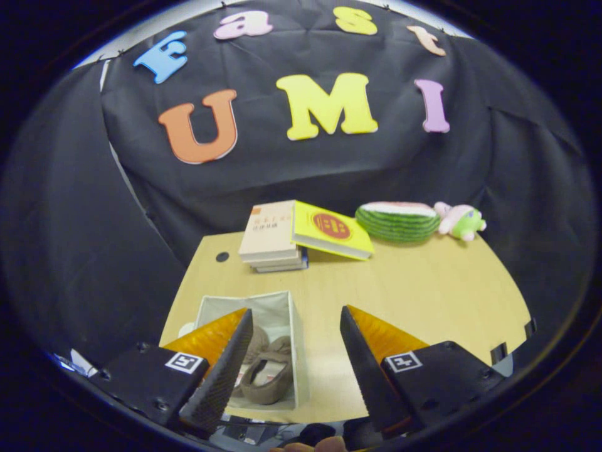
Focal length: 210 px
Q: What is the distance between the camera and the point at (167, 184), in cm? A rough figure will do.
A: 77 cm
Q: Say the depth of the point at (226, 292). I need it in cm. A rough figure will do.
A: 57 cm
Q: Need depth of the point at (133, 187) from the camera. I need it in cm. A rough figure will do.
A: 76 cm
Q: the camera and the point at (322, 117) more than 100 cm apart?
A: No
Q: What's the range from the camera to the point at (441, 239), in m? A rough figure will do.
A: 0.65 m
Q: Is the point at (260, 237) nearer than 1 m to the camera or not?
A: Yes
